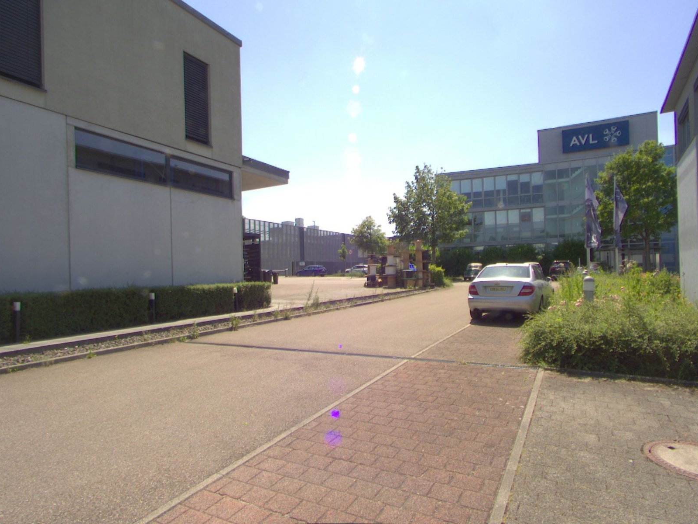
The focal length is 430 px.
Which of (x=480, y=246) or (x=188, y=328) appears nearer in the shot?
(x=188, y=328)

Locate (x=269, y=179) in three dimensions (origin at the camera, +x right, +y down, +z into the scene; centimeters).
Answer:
(-318, -317, 1713)

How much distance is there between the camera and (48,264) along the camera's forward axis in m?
9.53

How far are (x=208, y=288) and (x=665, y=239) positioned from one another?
43625mm

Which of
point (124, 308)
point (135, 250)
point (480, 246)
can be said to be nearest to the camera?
point (124, 308)

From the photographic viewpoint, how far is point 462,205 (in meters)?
38.2

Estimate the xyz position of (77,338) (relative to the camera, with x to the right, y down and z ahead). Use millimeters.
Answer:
(-5119, 1388, 7957)

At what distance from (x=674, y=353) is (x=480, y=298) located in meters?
5.35

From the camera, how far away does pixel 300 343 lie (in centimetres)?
837

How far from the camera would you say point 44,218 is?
9482 millimetres

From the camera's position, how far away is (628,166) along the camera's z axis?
3406 cm

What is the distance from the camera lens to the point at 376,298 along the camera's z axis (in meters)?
19.6

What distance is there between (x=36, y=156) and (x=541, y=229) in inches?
1752

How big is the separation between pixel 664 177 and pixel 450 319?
31.3 m

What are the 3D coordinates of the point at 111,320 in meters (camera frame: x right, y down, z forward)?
(-5.36, 1.26, 9.52)

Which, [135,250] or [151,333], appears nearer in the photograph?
[151,333]

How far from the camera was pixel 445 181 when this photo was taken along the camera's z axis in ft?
135

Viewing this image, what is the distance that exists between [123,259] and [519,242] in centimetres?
4180

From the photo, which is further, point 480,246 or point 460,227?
point 480,246

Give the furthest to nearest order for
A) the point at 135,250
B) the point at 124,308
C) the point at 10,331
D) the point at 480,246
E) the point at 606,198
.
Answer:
the point at 480,246, the point at 606,198, the point at 135,250, the point at 124,308, the point at 10,331

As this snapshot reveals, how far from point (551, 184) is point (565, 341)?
4422cm

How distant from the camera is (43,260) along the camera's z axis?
9.46 meters

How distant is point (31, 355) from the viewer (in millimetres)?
7051
